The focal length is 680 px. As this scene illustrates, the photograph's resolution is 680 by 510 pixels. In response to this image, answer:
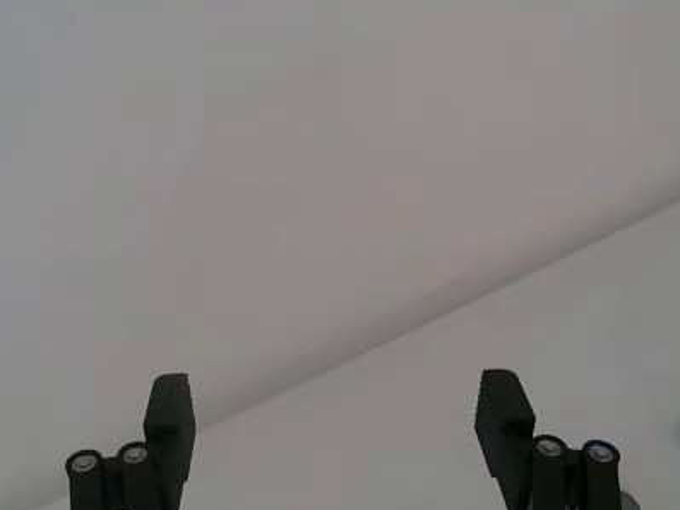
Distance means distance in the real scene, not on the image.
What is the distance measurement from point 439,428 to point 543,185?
0.23 meters

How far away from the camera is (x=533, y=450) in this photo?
0.458ft

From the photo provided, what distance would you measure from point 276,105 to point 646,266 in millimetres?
259

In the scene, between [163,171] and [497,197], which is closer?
[163,171]

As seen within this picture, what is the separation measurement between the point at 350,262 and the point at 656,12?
0.931 ft

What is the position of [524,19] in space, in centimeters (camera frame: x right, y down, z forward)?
(11.2, -14.2, 42.8)

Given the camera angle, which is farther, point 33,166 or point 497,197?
point 497,197

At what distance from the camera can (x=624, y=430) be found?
0.999 ft

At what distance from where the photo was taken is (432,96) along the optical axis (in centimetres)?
40.2

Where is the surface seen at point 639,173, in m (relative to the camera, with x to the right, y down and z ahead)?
(0.228, -0.061, 0.530)

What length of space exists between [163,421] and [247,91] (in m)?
0.22

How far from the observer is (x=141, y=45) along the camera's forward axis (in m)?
0.30

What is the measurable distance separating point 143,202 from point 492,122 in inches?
8.93

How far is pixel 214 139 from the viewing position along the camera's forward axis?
1.101ft

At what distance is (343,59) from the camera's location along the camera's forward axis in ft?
1.19

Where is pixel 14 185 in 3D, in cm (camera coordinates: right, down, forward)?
(-14.6, -3.1, 30.0)

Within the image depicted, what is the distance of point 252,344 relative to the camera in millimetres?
386

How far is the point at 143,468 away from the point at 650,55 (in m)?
0.48

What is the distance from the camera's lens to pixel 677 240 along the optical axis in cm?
46.6

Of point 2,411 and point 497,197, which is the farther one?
point 497,197

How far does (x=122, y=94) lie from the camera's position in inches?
12.10
